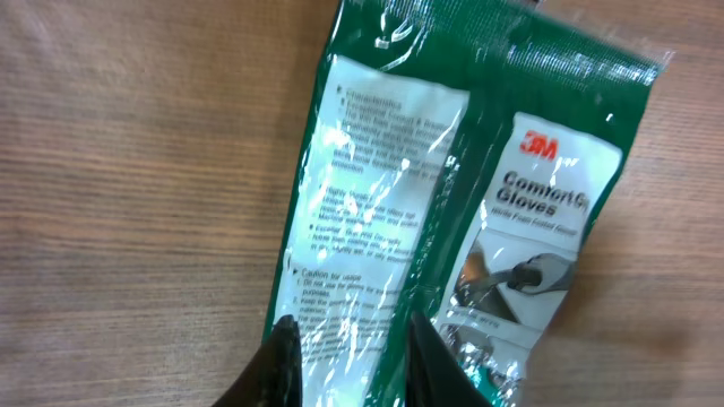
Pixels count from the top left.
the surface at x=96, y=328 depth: 144 mm.
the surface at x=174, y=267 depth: 145 mm.
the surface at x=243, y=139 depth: 138 mm.
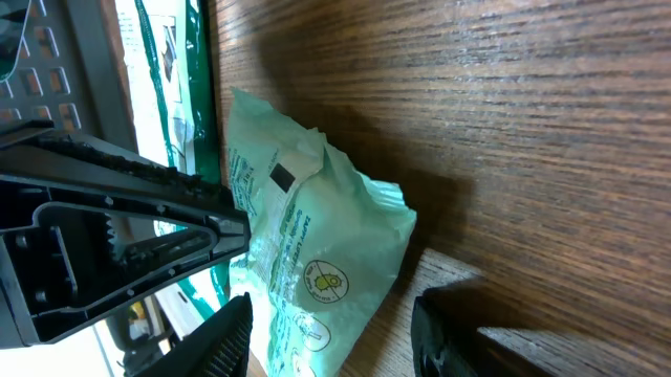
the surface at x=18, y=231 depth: 96 mm.
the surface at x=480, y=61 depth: 65 mm.
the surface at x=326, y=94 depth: 103 mm.
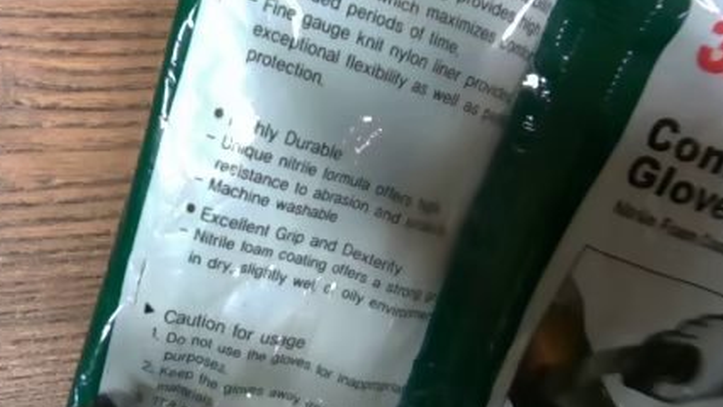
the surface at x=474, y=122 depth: 88 mm.
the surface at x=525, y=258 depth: 97 mm.
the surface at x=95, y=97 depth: 87 mm.
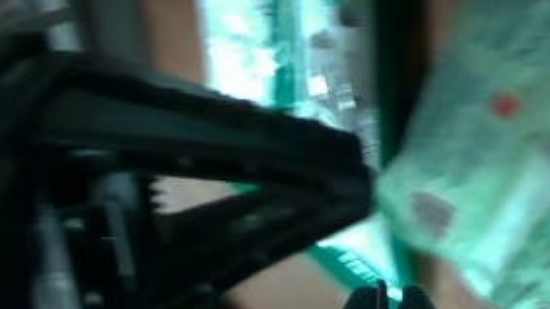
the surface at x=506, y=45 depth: 126 mm.
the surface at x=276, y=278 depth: 394 mm.
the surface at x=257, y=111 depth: 169 mm.
